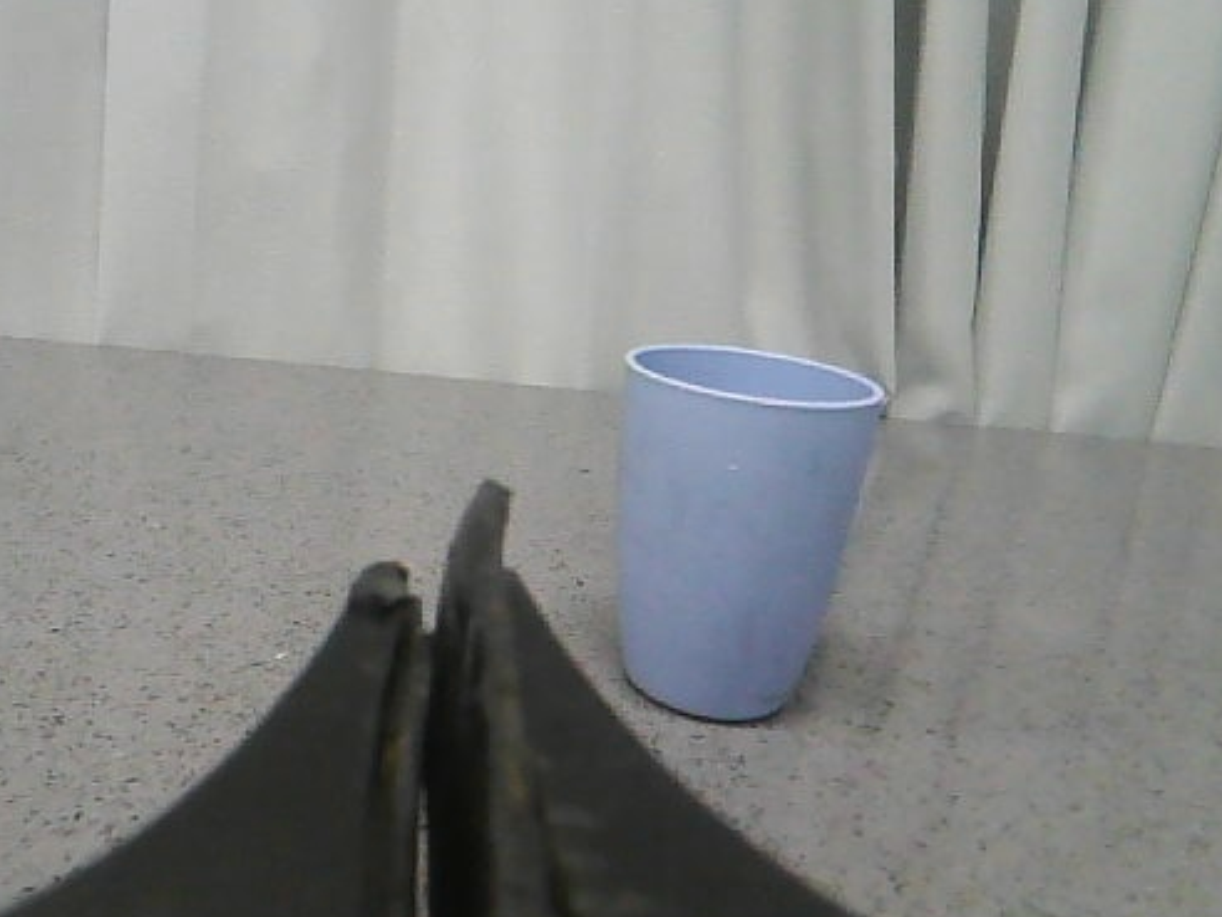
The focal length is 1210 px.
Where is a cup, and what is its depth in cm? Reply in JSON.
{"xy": [743, 443], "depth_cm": 34.7}
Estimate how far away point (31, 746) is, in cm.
33.0
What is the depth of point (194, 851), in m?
0.069
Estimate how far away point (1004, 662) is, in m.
0.443
